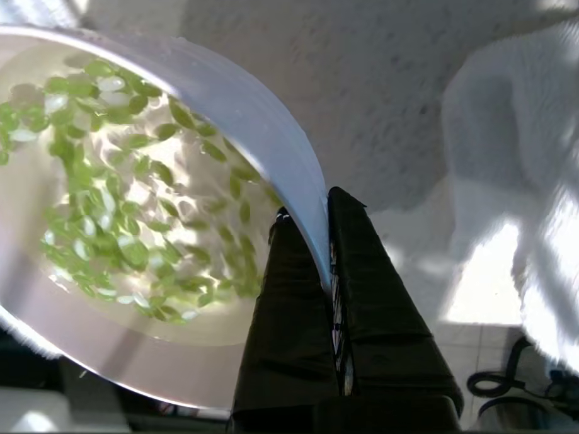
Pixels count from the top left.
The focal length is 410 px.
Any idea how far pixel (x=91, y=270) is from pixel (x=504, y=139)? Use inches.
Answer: 6.5 in.
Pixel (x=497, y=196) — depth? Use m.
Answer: 0.162 m.
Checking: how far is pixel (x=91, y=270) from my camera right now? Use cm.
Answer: 15.9 cm.
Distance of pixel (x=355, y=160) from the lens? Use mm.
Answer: 180 mm.
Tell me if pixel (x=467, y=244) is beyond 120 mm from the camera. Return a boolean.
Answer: True
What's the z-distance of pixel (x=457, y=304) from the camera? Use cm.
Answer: 21.0 cm.
